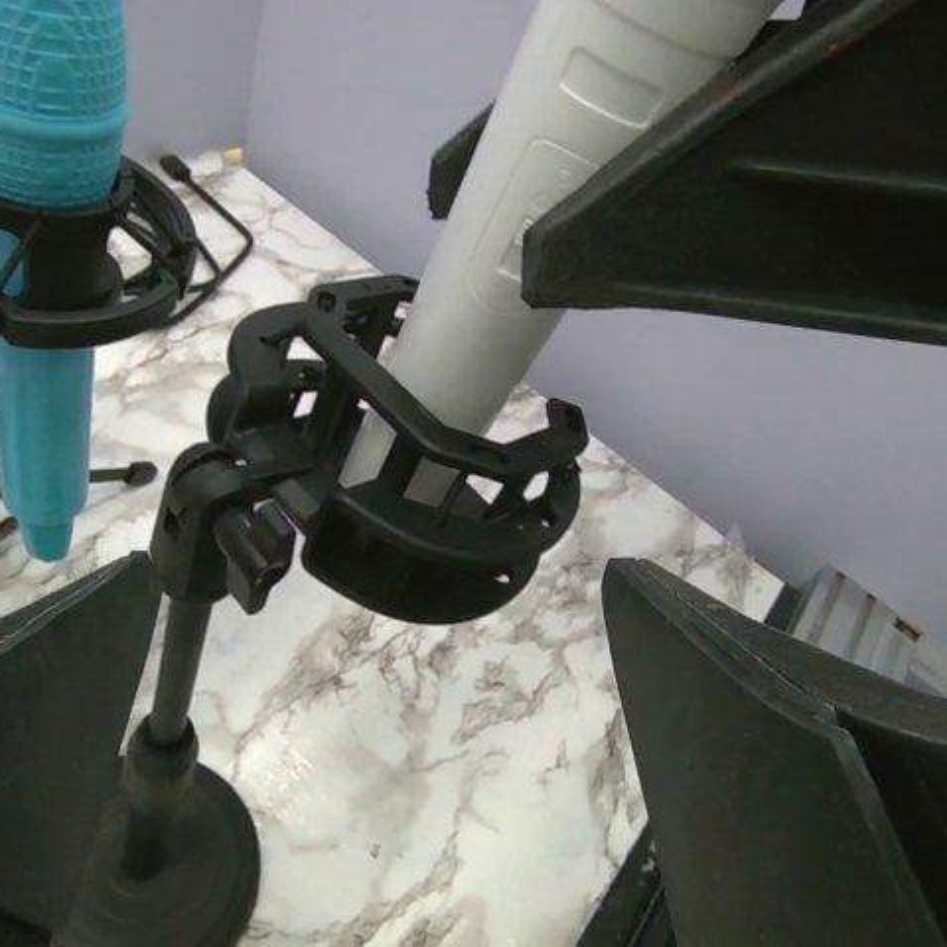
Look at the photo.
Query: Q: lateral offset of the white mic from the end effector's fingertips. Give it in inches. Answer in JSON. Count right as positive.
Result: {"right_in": 1.5}
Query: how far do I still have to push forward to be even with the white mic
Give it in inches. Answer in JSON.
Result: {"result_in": 2.2}
